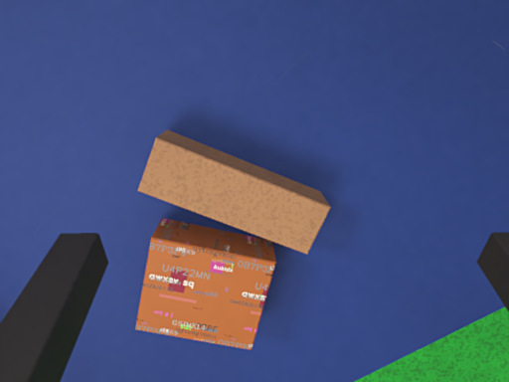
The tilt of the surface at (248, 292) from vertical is 90°.
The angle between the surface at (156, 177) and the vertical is 90°.
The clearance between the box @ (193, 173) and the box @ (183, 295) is 12 mm.
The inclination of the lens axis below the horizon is 73°.
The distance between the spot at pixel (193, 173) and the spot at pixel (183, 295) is 76 mm.
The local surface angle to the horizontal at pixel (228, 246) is 90°.
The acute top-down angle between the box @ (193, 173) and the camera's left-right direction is 23°.
